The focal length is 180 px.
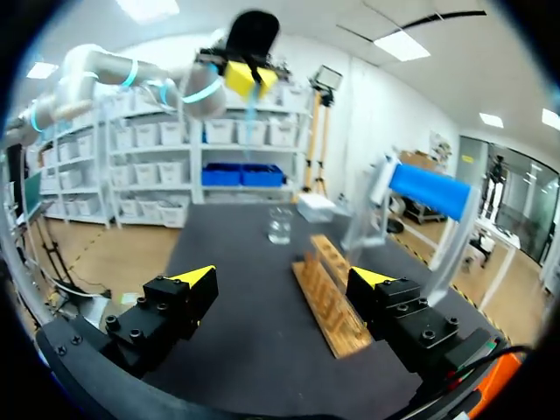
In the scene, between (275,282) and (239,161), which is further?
(239,161)

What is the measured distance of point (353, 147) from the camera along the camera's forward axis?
8.643ft

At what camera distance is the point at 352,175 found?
2794 mm

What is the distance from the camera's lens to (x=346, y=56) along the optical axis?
2.078 m

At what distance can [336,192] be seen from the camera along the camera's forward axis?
9.230ft

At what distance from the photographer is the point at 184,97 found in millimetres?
313

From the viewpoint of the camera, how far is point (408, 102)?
102.31 inches

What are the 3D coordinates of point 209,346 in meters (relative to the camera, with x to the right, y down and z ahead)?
(-0.114, 0.220, 0.203)

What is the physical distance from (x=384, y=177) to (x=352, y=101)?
103.09 inches

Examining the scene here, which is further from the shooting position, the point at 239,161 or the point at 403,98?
the point at 403,98

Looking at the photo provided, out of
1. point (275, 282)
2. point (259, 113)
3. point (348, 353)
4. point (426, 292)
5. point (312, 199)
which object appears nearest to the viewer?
point (348, 353)

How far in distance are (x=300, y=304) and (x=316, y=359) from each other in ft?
0.397

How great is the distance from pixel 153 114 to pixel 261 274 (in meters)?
2.415

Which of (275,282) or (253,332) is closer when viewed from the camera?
(253,332)

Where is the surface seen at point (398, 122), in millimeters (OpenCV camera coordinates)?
(2122, -1499, 2693)

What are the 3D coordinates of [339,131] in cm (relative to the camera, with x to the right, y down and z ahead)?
(83.0, -106.9, 249.7)

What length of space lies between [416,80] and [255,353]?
13.112 feet

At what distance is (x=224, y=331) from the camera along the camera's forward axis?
0.783 feet

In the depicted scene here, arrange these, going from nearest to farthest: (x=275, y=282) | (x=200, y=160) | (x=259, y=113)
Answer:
(x=275, y=282) < (x=200, y=160) < (x=259, y=113)

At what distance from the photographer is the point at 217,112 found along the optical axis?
0.378 metres

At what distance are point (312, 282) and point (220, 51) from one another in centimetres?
40.5

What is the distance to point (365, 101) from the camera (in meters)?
2.422

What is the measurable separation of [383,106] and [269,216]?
3075 mm
